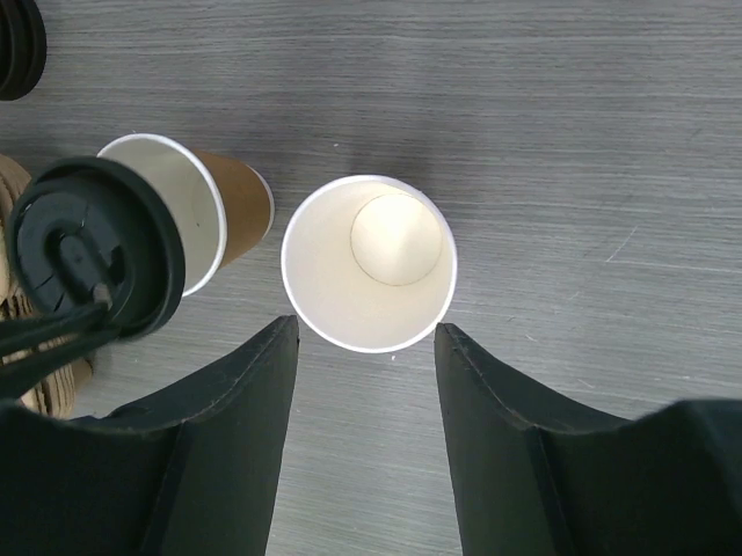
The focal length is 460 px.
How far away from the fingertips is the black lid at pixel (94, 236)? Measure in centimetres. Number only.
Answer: 13
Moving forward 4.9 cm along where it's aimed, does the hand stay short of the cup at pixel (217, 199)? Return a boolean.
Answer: True
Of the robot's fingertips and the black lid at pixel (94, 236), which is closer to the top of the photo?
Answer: The black lid at pixel (94, 236)
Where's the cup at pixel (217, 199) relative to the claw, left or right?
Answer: left
